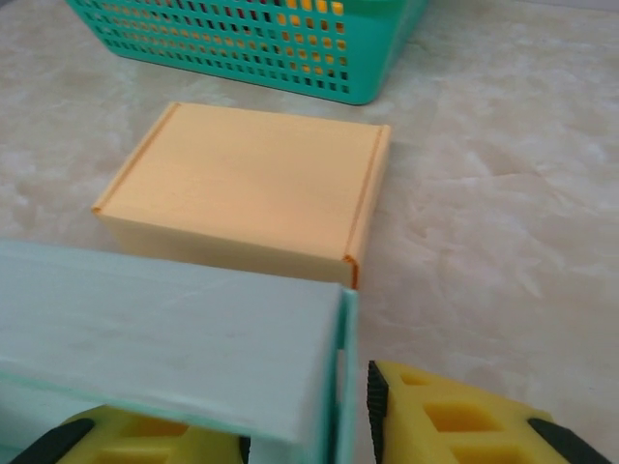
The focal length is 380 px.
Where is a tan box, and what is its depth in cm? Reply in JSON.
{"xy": [224, 188], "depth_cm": 21.3}
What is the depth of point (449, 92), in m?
0.315
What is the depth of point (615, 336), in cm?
19.3
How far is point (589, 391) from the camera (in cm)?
17.9
